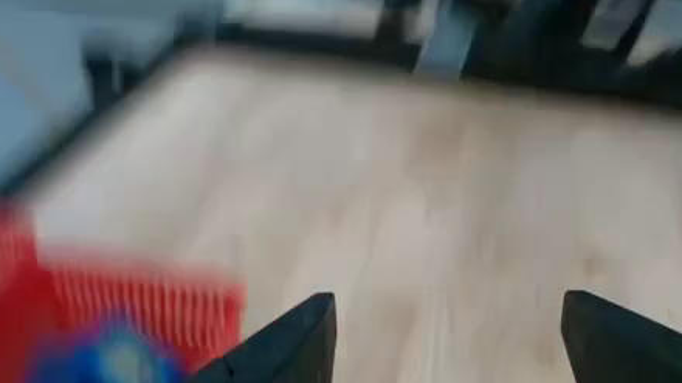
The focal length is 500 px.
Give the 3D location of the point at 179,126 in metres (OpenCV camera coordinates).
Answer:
(-0.159, -0.064, 0.526)

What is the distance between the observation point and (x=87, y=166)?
1.612ft

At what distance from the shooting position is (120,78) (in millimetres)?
565

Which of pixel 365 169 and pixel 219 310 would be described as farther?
pixel 365 169

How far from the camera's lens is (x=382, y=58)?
0.564 meters

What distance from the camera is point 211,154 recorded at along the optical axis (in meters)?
0.489

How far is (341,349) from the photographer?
32.1 centimetres

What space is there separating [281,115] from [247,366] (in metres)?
0.467

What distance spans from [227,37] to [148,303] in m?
0.401

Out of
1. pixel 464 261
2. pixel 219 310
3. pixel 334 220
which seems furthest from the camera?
pixel 334 220

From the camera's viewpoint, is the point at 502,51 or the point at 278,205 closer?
the point at 278,205

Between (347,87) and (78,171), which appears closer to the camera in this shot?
(78,171)

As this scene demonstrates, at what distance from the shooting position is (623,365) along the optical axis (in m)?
0.075

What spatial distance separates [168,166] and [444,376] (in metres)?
0.316

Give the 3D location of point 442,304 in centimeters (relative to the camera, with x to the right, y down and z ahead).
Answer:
(7.0, 7.8, 33.7)

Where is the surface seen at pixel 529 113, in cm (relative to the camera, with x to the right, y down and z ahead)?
(18.9, -7.8, 49.0)

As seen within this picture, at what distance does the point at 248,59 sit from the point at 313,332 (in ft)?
1.864

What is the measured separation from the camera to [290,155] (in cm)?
47.6

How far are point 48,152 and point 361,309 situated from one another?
0.331 meters

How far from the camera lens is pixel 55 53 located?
7.926 feet

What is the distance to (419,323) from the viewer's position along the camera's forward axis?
12.96 inches

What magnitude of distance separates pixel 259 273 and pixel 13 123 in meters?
2.022

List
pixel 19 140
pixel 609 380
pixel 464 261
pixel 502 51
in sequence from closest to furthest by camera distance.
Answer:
pixel 609 380 < pixel 464 261 < pixel 502 51 < pixel 19 140
